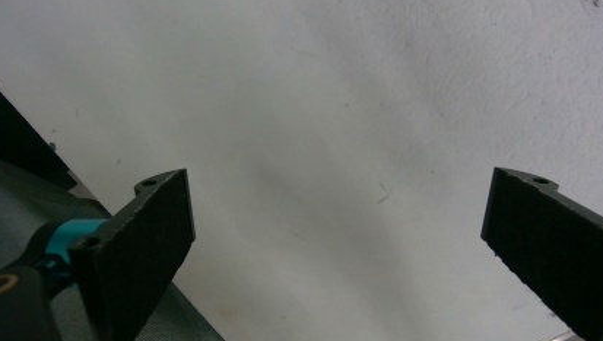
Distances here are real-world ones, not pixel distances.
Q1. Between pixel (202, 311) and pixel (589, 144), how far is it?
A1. Approximately 179 millimetres

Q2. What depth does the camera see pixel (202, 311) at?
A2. Approximately 147 millimetres

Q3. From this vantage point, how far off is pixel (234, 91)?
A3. Approximately 121 millimetres

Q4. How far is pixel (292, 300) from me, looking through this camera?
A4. Approximately 143 millimetres

